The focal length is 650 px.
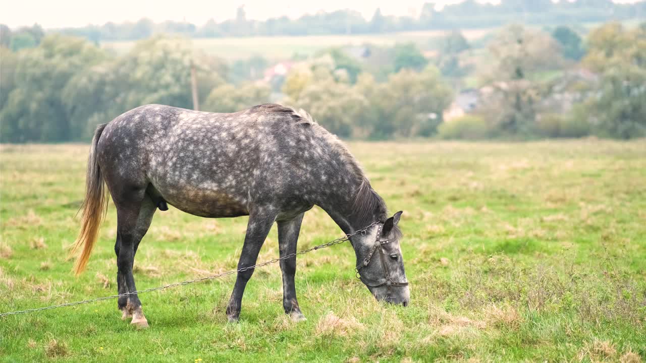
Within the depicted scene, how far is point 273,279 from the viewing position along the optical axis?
10.0 m

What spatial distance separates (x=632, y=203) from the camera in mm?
17938

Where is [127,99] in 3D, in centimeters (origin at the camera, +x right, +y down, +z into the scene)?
(-2152, -902, 7144)

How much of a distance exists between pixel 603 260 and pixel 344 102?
6147 cm

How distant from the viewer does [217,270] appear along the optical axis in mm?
10344

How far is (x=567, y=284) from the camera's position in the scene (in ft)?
27.2

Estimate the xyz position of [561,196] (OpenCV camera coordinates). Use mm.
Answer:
(7057, 455, 19172)

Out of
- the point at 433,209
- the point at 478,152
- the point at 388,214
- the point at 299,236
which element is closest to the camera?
the point at 388,214

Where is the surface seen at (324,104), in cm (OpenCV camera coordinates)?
(14, -831, 7012)

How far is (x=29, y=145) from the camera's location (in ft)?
202

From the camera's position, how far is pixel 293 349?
6.53 m

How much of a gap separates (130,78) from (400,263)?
6908cm

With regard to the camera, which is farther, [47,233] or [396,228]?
[47,233]

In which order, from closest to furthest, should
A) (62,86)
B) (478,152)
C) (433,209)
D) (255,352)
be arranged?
(255,352) → (433,209) → (478,152) → (62,86)

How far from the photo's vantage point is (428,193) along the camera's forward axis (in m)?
21.4

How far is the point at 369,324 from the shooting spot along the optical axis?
6.80 meters

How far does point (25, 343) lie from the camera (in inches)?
269

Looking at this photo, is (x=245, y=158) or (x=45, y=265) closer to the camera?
(x=245, y=158)

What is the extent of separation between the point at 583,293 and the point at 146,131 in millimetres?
5547

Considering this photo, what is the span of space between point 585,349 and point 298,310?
10.5ft

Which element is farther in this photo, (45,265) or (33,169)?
(33,169)

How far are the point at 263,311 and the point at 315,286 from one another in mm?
1616

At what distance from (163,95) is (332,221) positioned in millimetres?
53783
